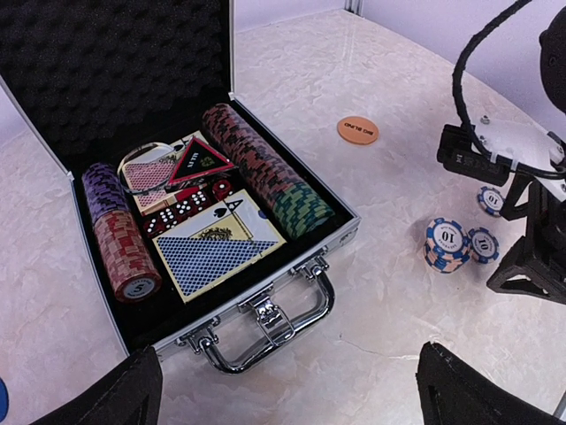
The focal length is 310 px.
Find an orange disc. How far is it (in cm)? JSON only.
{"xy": [356, 130], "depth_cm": 34.9}
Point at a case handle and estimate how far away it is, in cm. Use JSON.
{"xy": [279, 329], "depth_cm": 21.2}
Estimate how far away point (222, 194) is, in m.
0.272
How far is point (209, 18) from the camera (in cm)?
24.3
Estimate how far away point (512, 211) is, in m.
0.230
